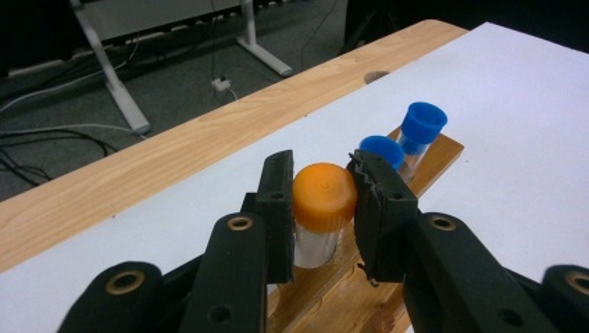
Checking: how far is the spot at 367,17 from my camera right now?
1373 millimeters
How far into the scene is the orange-capped tube at pixel 320,208, counting from the camera?
80 millimeters
How far away does the spot at 164,233 sit from the point where this was shot?
223 millimeters
Find which of the spot at 407,228 and the spot at 92,193 lies farther from the camera.
the spot at 92,193
Less than 600 millimeters between the lens and the spot at 186,72? Write 1 for yes and 0 for no.
0
